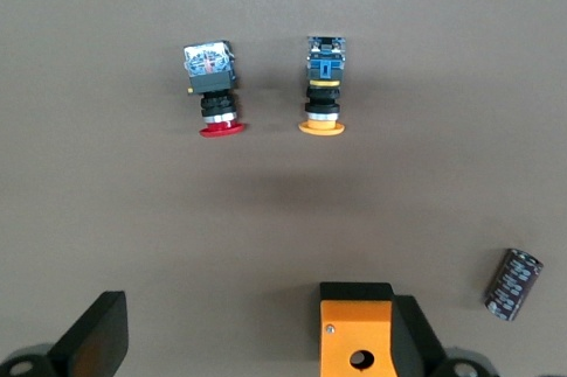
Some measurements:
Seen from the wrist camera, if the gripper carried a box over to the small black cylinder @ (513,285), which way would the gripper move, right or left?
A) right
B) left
A) right

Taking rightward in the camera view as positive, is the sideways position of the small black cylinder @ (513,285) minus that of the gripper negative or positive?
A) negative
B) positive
B) positive

